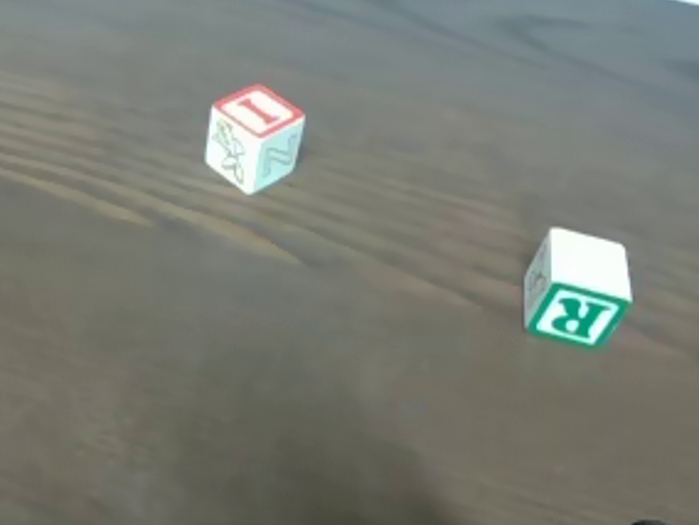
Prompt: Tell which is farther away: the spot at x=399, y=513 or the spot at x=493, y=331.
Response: spot at x=493, y=331

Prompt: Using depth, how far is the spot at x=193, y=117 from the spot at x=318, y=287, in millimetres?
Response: 118

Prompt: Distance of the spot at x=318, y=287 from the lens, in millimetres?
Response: 315

